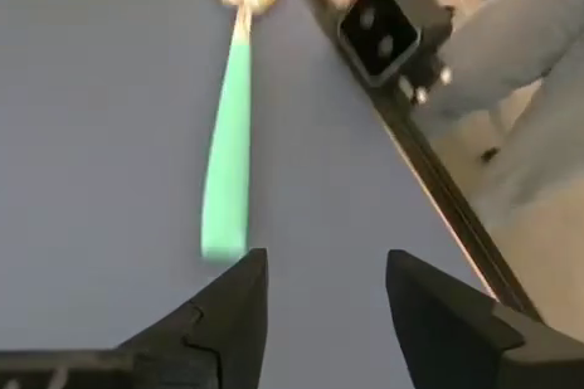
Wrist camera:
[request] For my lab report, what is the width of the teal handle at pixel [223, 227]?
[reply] 0.018 m
